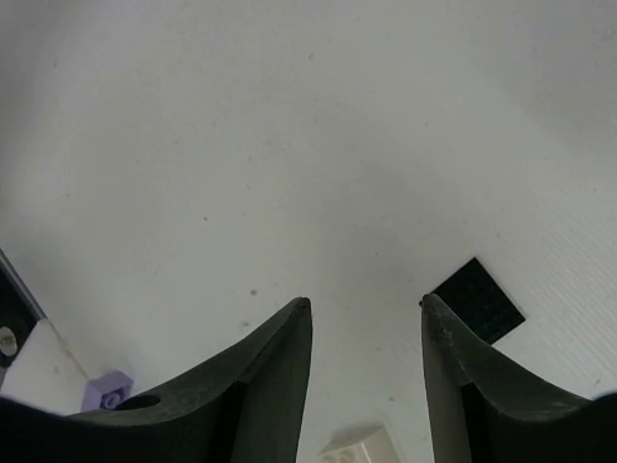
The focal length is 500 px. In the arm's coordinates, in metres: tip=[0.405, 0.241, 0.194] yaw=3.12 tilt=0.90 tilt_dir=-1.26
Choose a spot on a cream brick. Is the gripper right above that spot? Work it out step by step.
Cream brick: at (360, 459)
Where the gripper would land: (479, 266)
Gap right in the picture ≈ -0.078 m
Gap up in the picture ≈ -0.130 m
Picture right, in the arm's axes = (cos(yaw), sin(yaw)) = (cos(3.12), sin(3.12)) = (-1.000, 0.022)
Picture up, in the arm's axes = (-sin(yaw), cos(yaw)) = (-0.022, -1.000)
Move = gap right × picture right + gap up × picture up = -0.078 × (-1.000, 0.022) + (-0.130) × (-0.022, -1.000) = (0.081, 0.128) m
Goal = tip + move = (0.405, 0.241) + (0.081, 0.128) = (0.486, 0.369) m
Distance to move = √(0.081² + 0.128²) = 0.151 m
Lined up (within 0.02 m)? 0.151 ≥ 0.02, so no
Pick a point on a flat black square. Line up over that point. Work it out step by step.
Flat black square: at (478, 300)
Where the gripper would land: (479, 266)
Gap right in the picture ≈ -0.002 m
Gap up in the picture ≈ -0.021 m
Picture right, in the arm's axes = (cos(yaw), sin(yaw)) = (cos(3.12), sin(3.12)) = (-1.000, 0.022)
Picture up, in the arm's axes = (-sin(yaw), cos(yaw)) = (-0.022, -1.000)
Move = gap right × picture right + gap up × picture up = -0.002 × (-1.000, 0.022) + (-0.021) × (-0.022, -1.000) = (0.002, 0.021) m
Goal = tip + move = (0.405, 0.241) + (0.002, 0.021) = (0.407, 0.262) m
Distance to move = √(0.002² + 0.021²) = 0.021 m
Lined up before moving (within 0.02 m)? 0.021 ≥ 0.02, so no
